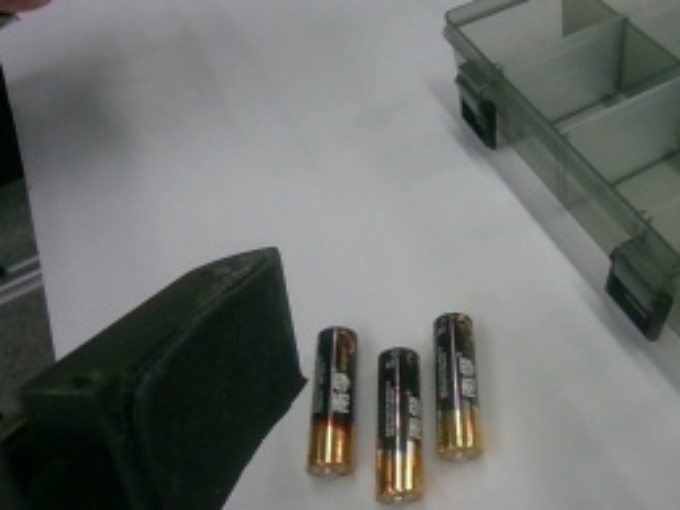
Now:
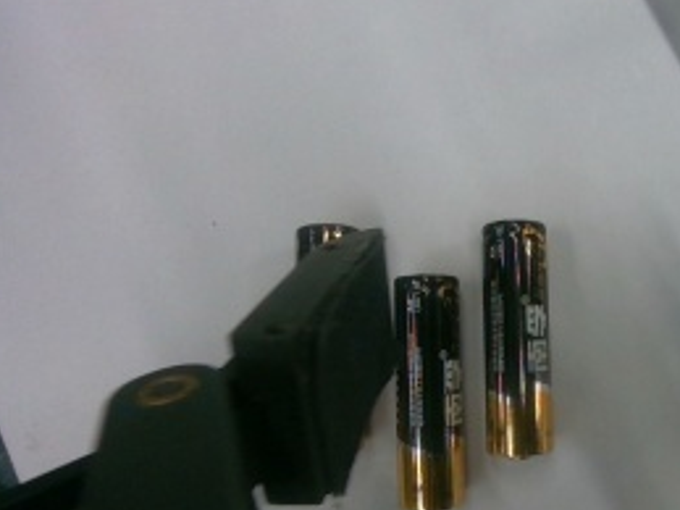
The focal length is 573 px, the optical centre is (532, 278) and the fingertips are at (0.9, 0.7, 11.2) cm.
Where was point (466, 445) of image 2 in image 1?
[421, 453]
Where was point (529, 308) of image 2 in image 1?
[461, 360]
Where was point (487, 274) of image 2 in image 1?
[435, 346]
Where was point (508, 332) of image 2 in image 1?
[448, 375]
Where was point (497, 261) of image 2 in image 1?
[441, 336]
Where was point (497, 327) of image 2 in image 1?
[442, 373]
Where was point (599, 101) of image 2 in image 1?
[503, 257]
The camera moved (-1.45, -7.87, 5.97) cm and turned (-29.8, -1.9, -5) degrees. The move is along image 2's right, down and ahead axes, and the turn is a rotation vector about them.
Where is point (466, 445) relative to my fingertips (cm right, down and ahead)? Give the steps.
In image 1: (421, 453)
Lens distortion: small
Without the rotation = (421, 453) rotated by (29.8, 1.9, 5) degrees = (441, 138)
Parallax in y = 138 - 445 = -307 px
Pixels from centre = 138 - 278 = -140 px
Depth = (focal length × move down - pixels from centre × move ahead) / parallax = (573 × (-7.87) - (-140) × 5.97) / (-307) = (-4509.51 - (-835.8)) / (-307) = -3673.71 / (-307) = 12.0 cm
Right of the camera = (x - centre x) × depth / focal length = (466 - 532) × 12.0 / 573 = -1.4 cm
Down from the camera = (y - centre y) × depth / focal length = (445 - 278) × 12.0 / 573 = 3.5 cm
From the fingertips = (right, down, depth) - fingertips = (-1.4, 3.5, 12.0) - (0.9, 0.7, 11.2) = (-2.3, 2.8, 0.8) cm
Between the fingers? no
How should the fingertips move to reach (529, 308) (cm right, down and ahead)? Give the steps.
In image 1: (461, 360)
Lens distortion: small
Without the rotation = (461, 360) rotated by (29.8, 1.9, 5) degrees = (483, 45)
Parallax in y = 45 - 308 = -263 px
Pixels from centre = 45 - 278 = -233 px
Depth = (focal length × move down - pixels from centre × move ahead) / parallax = (573 × (-7.87) - (-233) × 5.97) / (-263) = (-4509.51 - (-1391.01)) / (-263) = -3118.5 / (-263) = 11.9 cm
Right of the camera = (x - centre x) × depth / focal length = (529 - 532) × 11.9 / 573 = -0.1 cm
Down from the camera = (y - centre y) × depth / focal length = (308 - 278) × 11.9 / 573 = 0.6 cm
From the fingertips = (right, down, depth) - fingertips = (-0.1, 0.6, 11.9) - (0.9, 0.7, 11.2) = (-1.0, -0.1, 0.7) cm
Between the fingers? maybe
